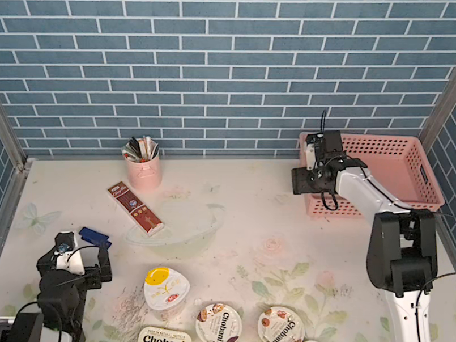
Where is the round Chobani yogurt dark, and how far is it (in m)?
(218, 325), 0.857 m
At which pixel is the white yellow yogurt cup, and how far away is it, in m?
(164, 288), 0.861 m
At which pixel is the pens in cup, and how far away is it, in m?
(140, 150), 1.114 m
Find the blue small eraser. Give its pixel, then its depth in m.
(87, 235), 1.040 m
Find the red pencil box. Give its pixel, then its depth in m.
(143, 216), 1.084 m
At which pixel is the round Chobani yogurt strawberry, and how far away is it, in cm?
(280, 329), 85.8 cm
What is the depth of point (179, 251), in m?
1.031
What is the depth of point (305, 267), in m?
1.004
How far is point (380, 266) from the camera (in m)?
0.666
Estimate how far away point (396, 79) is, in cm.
107.0
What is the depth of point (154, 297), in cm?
84.9
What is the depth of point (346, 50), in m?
1.003
